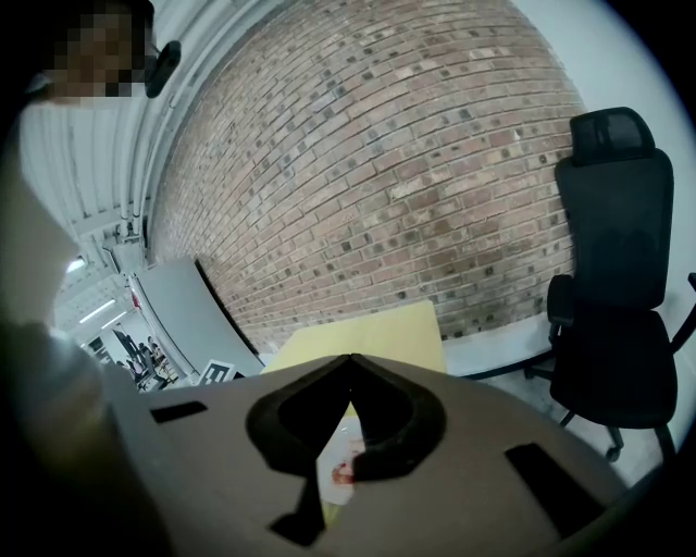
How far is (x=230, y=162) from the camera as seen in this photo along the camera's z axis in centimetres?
69.6

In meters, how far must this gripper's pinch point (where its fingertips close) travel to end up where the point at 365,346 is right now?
0.360

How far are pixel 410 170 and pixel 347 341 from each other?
0.620m

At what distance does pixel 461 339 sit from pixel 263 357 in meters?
1.663

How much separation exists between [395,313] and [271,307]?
870mm

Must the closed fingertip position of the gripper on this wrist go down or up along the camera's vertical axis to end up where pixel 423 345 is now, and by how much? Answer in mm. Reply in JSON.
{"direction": "down", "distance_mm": 114}

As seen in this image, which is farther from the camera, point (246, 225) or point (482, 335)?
point (246, 225)

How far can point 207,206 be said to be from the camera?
2.887 feet

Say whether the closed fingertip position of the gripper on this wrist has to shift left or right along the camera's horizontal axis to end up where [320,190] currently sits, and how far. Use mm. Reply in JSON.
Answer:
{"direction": "left", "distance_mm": 115}

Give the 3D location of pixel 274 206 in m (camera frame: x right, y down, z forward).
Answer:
(-0.366, -0.323, 0.727)

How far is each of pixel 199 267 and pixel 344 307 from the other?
1.424 m

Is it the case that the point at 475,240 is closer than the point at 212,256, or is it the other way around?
the point at 475,240

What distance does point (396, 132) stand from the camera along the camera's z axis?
0.463 meters

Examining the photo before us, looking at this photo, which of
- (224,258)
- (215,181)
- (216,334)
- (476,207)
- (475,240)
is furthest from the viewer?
(216,334)

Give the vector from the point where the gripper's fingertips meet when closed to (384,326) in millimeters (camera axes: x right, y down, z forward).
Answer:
(112, 111, 368)

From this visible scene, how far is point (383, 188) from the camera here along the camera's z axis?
1.849 feet

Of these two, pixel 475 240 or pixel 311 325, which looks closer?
pixel 475 240

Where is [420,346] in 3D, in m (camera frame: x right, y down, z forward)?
(0.162, 0.170, 0.340)

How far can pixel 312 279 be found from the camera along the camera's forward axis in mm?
832

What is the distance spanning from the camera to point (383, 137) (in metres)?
0.484

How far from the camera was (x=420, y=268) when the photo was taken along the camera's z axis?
25.20 inches

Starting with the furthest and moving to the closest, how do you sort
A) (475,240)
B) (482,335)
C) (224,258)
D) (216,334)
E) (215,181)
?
(216,334), (224,258), (215,181), (482,335), (475,240)

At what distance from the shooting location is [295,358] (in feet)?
1.693

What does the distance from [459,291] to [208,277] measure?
1838mm

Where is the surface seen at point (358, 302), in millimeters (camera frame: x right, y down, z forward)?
(43, 152, 804)

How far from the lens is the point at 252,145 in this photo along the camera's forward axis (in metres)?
0.623

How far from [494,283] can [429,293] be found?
11.34 inches
